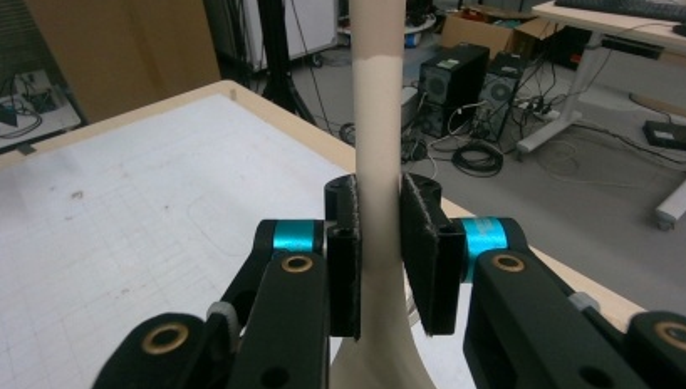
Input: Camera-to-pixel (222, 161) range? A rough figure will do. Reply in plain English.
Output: The camera is separated from pixel (222, 161) by 62 centimetres.
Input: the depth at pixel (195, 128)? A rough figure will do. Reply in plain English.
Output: The distance from the camera to pixel (195, 128) is 71 centimetres.
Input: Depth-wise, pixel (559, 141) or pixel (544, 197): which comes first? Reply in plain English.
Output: Comparing how far pixel (559, 141) and pixel (544, 197) are from the camera, the nearer is pixel (544, 197).
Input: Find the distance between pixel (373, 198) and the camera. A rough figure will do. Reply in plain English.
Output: From the viewpoint of this photo, pixel (373, 198) is 11 centimetres away.
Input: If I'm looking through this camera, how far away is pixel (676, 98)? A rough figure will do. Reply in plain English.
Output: The distance between the camera and pixel (676, 98) comes out to 139 centimetres.
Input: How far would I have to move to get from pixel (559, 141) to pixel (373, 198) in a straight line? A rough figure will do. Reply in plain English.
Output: A straight line from pixel (559, 141) to pixel (373, 198) would be 199 centimetres long.
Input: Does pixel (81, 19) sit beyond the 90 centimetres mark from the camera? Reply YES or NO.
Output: YES
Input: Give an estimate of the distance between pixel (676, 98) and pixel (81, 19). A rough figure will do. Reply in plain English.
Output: The Euclidean distance from pixel (676, 98) to pixel (81, 19) measures 251 centimetres.
